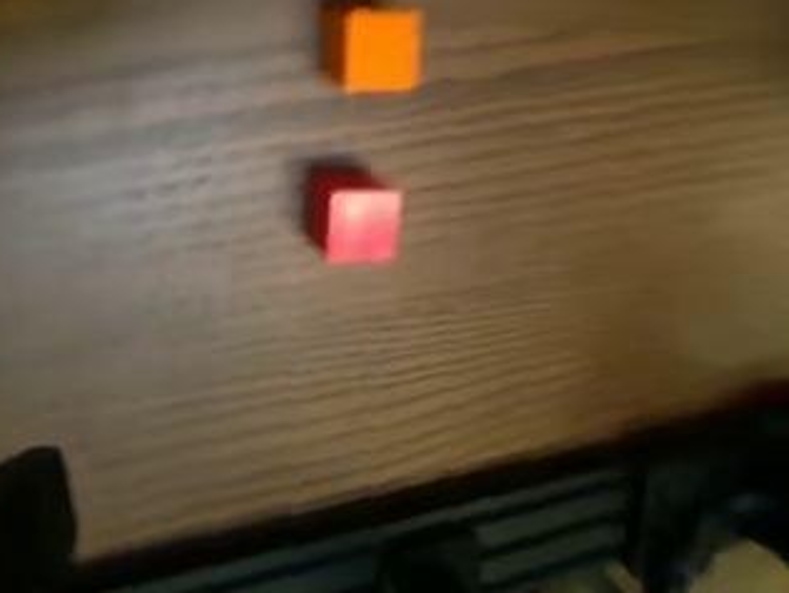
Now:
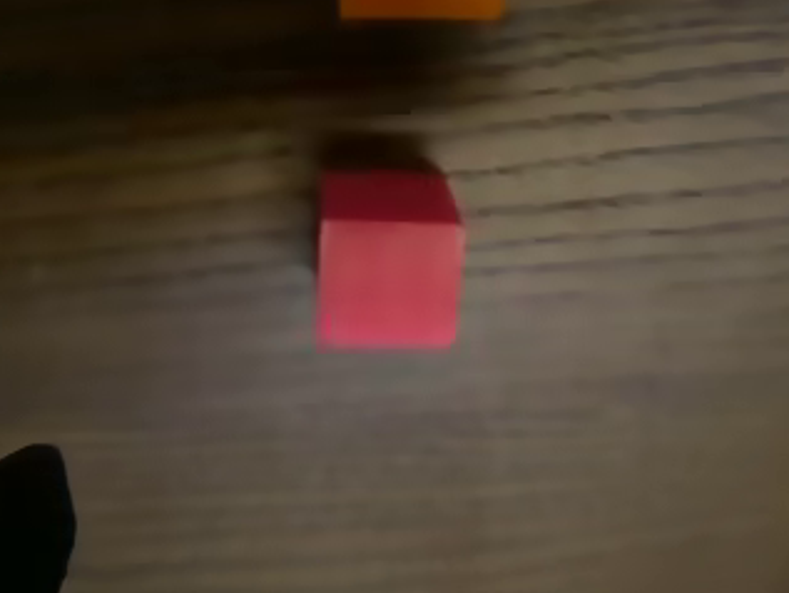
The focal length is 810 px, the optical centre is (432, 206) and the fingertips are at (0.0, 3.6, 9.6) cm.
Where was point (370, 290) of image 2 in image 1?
[357, 231]
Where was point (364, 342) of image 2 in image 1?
[348, 265]
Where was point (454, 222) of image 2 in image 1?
[396, 192]
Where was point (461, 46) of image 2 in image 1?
[382, 104]
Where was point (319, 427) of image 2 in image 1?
[305, 330]
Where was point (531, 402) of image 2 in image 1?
[422, 304]
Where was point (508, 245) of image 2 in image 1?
[409, 210]
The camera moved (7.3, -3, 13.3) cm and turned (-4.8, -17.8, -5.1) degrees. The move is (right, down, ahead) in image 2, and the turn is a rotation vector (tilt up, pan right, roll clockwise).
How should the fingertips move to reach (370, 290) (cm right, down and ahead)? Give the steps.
Same point in image 1: (357, 231)
Lens distortion: small
With the camera's turn undone = (357, 231) rotated by (4.8, 17.8, 5.1) degrees = (613, 167)
Parallax in x = 613 - 370 = 243 px
Pixels from centre = 613 - 432 = 181 px
Depth = (focal length × move right - pixels from centre × move ahead) / parallax = (810 × 7.3 - 181 × 13.3) / 243 = (5913 - 2407.3) / 243 = 3505.7 / 243 = 14.4 cm
Right of the camera = (x - centre x) × depth / focal length = (370 - 432) × 14.4 / 810 = -1.1 cm
Down from the camera = (y - centre y) × depth / focal length = (290 - 206) × 14.4 / 810 = 1.5 cm
From the fingertips = (right, down, depth) - fingertips = (-1.1, 1.5, 14.4) - (0.0, 3.6, 9.6) = (-1.1, -2.1, 4.8) cm
Between the fingers? no
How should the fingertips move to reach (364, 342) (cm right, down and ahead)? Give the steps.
Same point in image 1: (348, 265)
Lens distortion: small
With the camera's turn undone = (348, 265) rotated by (4.8, 17.8, 5.1) degrees = (600, 201)
Parallax in x = 600 - 364 = 236 px
Pixels from centre = 600 - 432 = 168 px
Depth = (focal length × move right - pixels from centre × move ahead) / parallax = (810 × 7.3 - 168 × 13.3) / 236 = (5913 - 2234.4) / 236 = 3678.6 / 236 = 15.6 cm
Right of the camera = (x - centre x) × depth / focal length = (364 - 432) × 15.6 / 810 = -1.3 cm
Down from the camera = (y - centre y) × depth / focal length = (342 - 206) × 15.6 / 810 = 2.6 cm
From the fingertips = (right, down, depth) - fingertips = (-1.3, 2.6, 15.6) - (0.0, 3.6, 9.6) = (-1.3, -1.0, 6.0) cm
Between the fingers? no
